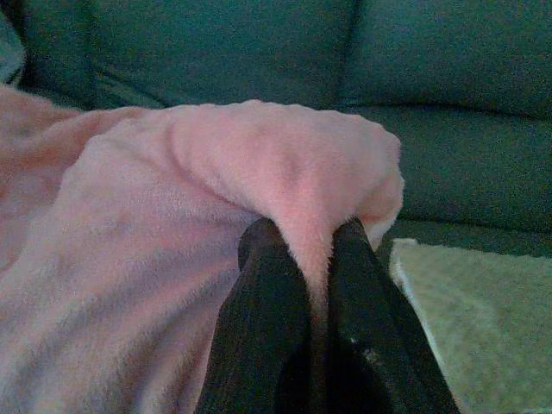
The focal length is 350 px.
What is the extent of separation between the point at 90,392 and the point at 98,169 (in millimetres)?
77

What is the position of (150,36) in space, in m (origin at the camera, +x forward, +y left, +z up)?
(0.595, 0.215, 0.288)

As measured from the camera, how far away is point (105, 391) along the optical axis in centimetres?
7.3

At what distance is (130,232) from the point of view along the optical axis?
0.334 ft

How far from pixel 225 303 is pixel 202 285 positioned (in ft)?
0.10

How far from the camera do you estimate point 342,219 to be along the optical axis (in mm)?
80

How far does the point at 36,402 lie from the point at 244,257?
5.2 centimetres

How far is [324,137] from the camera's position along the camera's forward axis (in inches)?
3.87

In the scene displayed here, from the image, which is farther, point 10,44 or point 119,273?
point 10,44

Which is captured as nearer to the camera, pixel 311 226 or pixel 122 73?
pixel 311 226

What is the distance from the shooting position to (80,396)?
0.07 meters

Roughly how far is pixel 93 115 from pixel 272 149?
0.415 ft

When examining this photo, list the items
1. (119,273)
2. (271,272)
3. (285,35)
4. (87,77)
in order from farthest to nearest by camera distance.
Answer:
(87,77)
(285,35)
(119,273)
(271,272)

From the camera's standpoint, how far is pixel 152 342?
0.08 m

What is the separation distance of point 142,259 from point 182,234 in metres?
0.01

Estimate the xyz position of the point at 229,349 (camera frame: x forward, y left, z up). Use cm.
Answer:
(5.7, 0.7, -2.4)

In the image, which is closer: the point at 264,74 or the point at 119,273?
the point at 119,273

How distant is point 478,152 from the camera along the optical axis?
0.68m

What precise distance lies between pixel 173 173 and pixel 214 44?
0.55m

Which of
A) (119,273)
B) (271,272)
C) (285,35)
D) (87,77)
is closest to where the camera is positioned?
(271,272)

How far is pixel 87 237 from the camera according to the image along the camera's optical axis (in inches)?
3.99

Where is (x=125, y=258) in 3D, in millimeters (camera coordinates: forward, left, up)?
(95, 41, -15)

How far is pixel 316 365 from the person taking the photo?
0.213 ft
